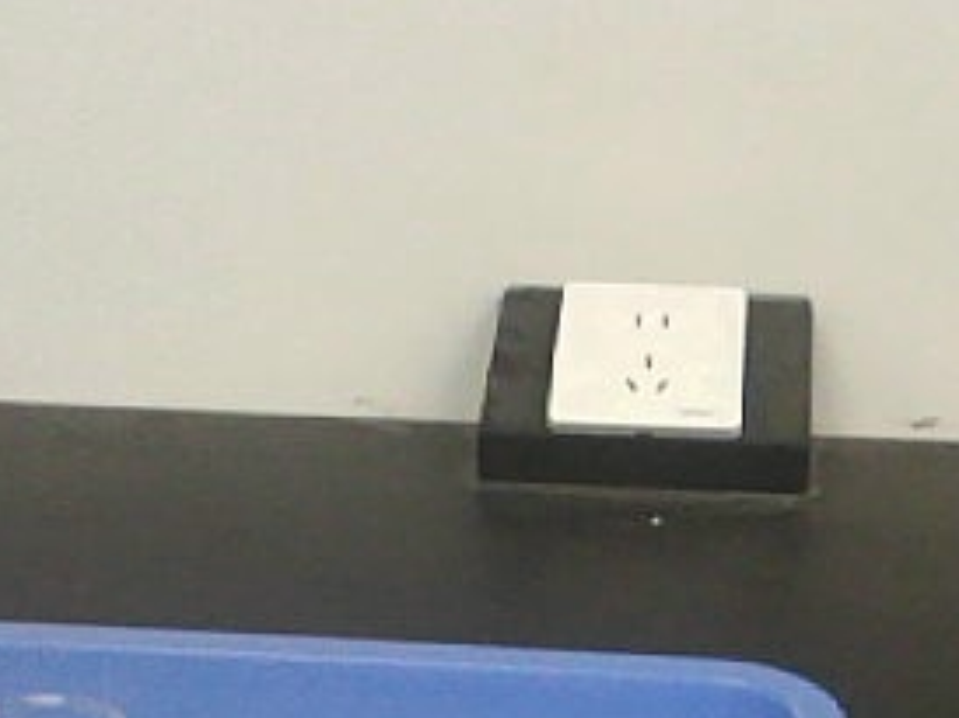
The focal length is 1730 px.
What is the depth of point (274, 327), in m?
0.85
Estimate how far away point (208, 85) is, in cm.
80.8
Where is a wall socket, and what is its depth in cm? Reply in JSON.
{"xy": [649, 355], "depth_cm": 78.5}
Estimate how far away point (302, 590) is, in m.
0.65
